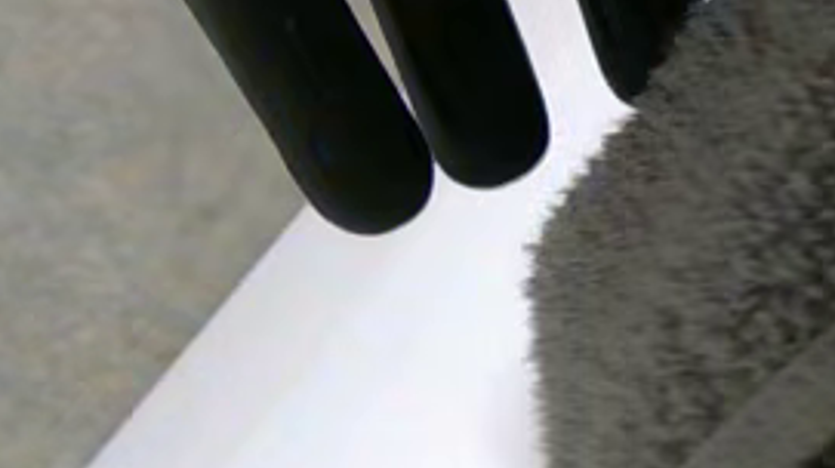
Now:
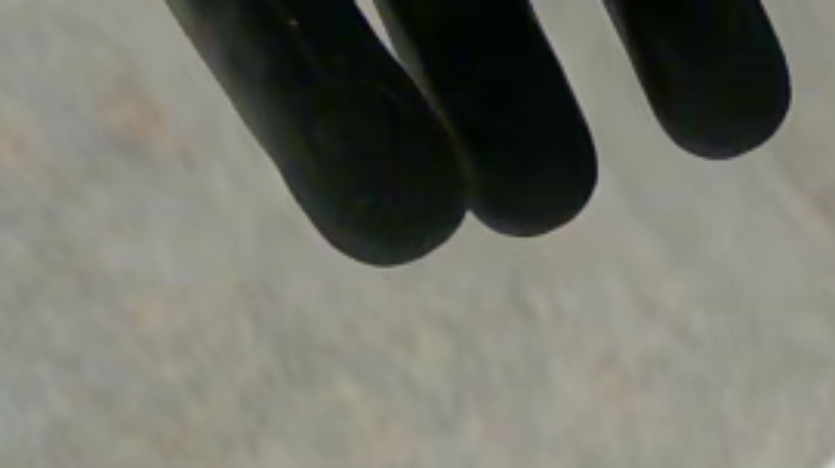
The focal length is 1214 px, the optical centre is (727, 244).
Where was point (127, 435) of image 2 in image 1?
out of view
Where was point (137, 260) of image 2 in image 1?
out of view
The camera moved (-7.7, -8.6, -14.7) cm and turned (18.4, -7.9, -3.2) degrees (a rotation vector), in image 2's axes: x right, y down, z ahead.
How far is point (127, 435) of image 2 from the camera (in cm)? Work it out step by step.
In image 1: out of view, so can't triangulate
Depth ≈ 59.8 cm
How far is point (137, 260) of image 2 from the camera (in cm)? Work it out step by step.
In image 1: out of view, so can't triangulate
Depth ≈ 60.8 cm
